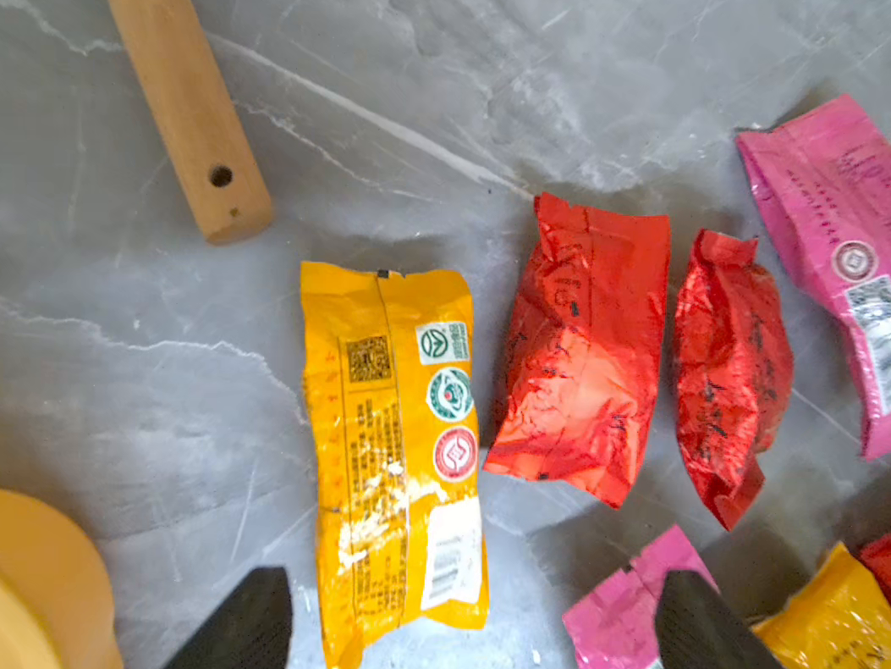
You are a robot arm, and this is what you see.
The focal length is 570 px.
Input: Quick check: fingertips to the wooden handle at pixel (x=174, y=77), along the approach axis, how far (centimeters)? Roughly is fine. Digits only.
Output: 12
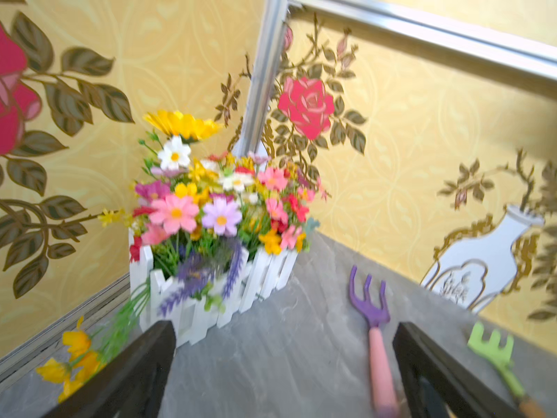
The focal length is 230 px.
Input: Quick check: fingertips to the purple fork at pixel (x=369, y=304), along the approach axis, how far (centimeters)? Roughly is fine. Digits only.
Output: 22
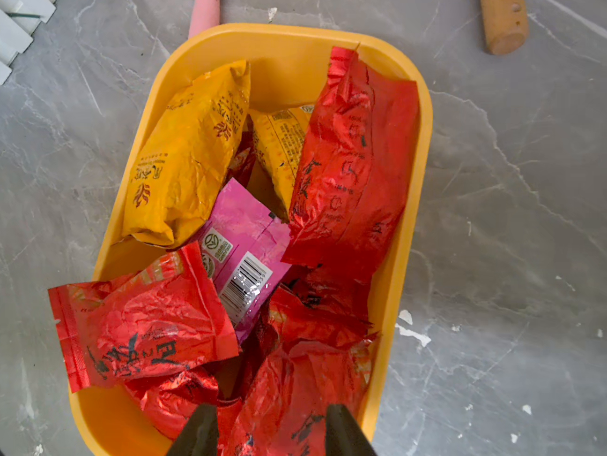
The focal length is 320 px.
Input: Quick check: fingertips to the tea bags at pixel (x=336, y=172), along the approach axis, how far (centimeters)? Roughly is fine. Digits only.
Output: 7
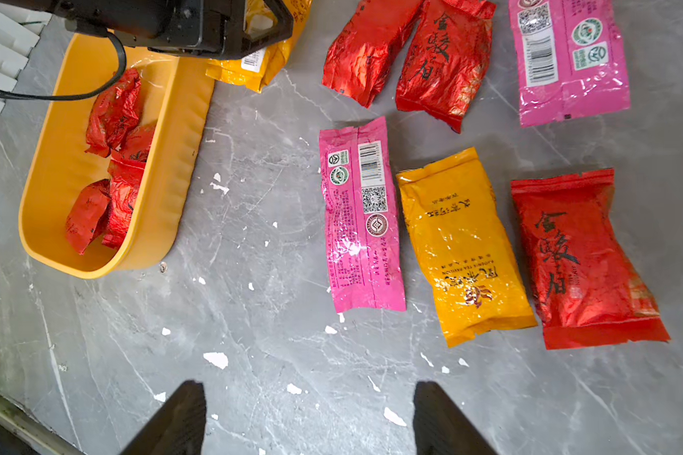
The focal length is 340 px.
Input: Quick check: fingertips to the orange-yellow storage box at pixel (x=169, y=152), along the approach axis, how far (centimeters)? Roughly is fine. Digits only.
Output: 23
